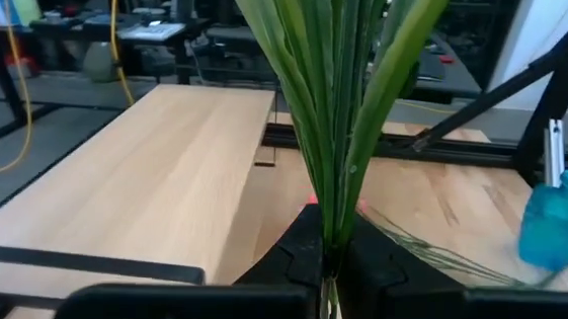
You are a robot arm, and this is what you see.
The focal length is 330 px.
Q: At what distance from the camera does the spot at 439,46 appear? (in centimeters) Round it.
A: The depth is 123 centimeters.
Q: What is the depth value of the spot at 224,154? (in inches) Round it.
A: Maybe 14 inches.
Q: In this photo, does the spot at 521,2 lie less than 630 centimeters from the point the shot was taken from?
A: Yes
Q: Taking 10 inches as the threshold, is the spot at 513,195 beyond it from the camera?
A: Yes
